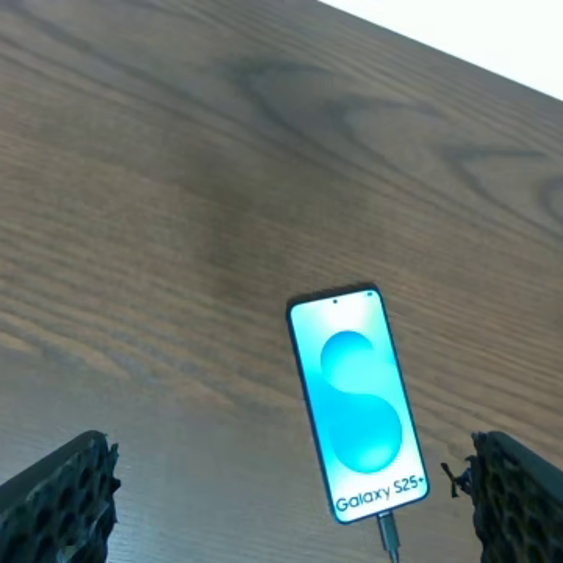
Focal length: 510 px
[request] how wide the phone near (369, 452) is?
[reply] 7.4 centimeters, roughly.
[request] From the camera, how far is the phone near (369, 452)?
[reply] 35.9 centimeters.
